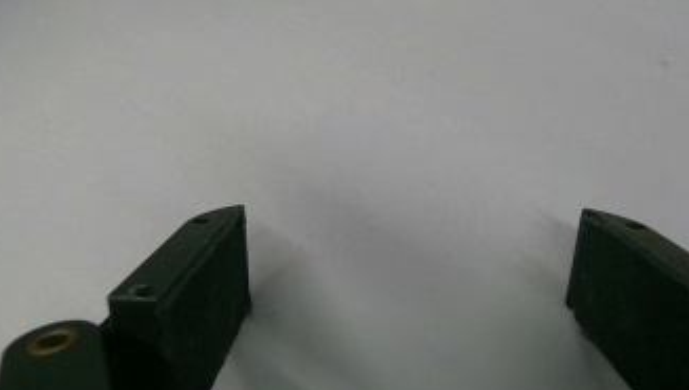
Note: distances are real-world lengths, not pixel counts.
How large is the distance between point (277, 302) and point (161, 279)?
4.3 centimetres

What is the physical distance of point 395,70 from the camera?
0.137 metres

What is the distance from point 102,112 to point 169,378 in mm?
99

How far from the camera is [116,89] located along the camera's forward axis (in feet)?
0.457

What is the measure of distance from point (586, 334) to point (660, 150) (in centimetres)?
6.1

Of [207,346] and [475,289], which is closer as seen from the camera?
[207,346]

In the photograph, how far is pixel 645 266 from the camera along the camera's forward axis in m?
0.066

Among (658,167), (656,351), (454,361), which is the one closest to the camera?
(656,351)

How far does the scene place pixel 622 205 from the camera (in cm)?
11.1

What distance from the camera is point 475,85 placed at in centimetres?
13.3

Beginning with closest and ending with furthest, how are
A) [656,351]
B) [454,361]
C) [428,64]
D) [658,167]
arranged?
[656,351], [454,361], [658,167], [428,64]

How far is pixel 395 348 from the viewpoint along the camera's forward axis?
0.320 ft

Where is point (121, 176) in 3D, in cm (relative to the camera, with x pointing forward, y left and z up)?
(12.3, 5.9, 0.5)

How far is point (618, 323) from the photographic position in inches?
2.84

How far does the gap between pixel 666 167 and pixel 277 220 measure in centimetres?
10.2

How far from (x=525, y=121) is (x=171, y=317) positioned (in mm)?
104

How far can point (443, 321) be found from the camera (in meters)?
0.100

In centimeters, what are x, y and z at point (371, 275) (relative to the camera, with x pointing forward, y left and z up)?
(10.6, -0.6, -1.9)

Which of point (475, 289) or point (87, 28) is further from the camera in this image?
point (87, 28)

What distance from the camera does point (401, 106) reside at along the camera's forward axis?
5.14 inches

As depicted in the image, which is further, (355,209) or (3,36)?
(3,36)

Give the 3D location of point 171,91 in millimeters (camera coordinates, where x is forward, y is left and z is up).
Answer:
(137, 51, 31)

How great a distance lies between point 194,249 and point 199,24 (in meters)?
0.104
